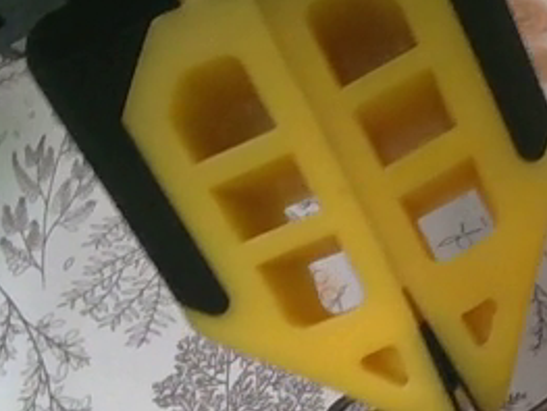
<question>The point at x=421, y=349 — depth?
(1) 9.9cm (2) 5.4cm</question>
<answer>(1)</answer>
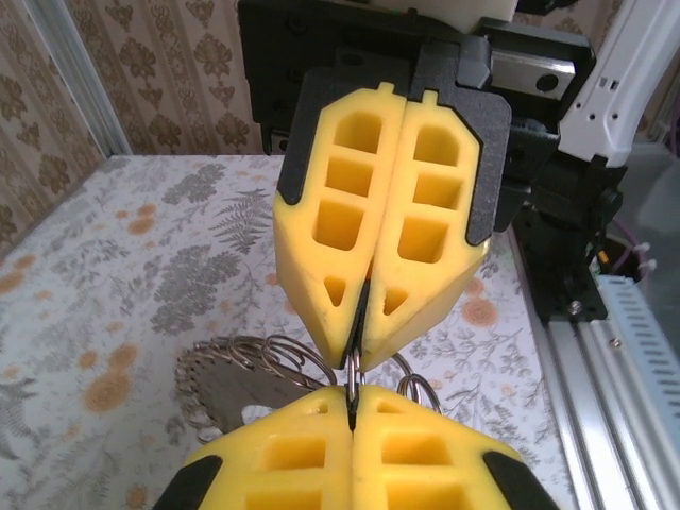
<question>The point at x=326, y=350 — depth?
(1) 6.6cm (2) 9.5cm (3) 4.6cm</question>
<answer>(2)</answer>
